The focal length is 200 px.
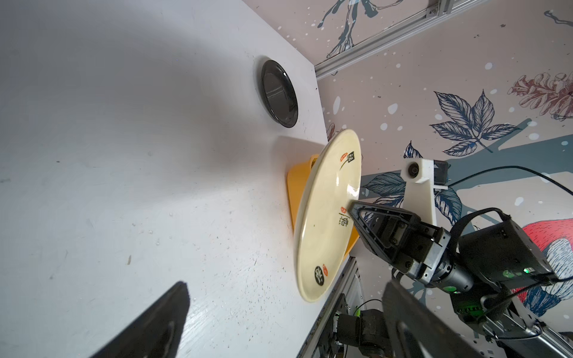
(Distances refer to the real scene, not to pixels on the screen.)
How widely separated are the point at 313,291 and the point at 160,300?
138 millimetres

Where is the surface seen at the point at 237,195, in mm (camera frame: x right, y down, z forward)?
(-79, 32, 336)

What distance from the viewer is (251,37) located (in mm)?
446

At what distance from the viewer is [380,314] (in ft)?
1.627

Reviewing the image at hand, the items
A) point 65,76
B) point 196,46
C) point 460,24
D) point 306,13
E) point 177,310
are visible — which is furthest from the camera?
point 460,24

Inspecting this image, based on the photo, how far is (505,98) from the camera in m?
0.552

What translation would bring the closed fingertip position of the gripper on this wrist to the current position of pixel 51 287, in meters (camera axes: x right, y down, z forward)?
(-0.181, 0.031, 0.062)

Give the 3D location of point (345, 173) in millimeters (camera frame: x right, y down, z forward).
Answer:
(70, -1, 233)

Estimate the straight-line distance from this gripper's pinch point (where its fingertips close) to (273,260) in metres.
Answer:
0.310

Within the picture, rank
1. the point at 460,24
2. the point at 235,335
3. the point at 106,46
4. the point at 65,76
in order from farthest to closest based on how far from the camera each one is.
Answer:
the point at 460,24
the point at 235,335
the point at 106,46
the point at 65,76

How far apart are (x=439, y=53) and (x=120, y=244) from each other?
2.867ft

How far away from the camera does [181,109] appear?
274 millimetres

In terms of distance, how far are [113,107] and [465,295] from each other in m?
0.473

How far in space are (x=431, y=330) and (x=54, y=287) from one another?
24.8 cm

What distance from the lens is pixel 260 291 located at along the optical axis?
34.4 centimetres

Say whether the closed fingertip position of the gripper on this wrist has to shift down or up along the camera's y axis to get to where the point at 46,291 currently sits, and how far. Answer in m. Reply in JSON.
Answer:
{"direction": "down", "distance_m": 0.033}

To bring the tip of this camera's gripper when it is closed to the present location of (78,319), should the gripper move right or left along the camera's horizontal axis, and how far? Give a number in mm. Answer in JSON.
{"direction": "left", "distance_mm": 169}

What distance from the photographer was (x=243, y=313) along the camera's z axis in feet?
1.004

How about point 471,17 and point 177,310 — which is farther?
point 471,17

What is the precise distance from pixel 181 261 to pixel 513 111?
84.5cm

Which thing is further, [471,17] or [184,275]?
[471,17]

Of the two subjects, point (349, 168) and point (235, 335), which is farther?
point (235, 335)

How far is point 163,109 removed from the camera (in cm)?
25.4

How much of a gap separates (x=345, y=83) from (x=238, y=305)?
2.524ft

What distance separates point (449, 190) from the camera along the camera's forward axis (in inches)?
24.96

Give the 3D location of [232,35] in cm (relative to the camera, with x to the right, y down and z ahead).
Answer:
(-10.2, -25.4, 39.3)

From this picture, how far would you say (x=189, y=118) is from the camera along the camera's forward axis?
0.924ft
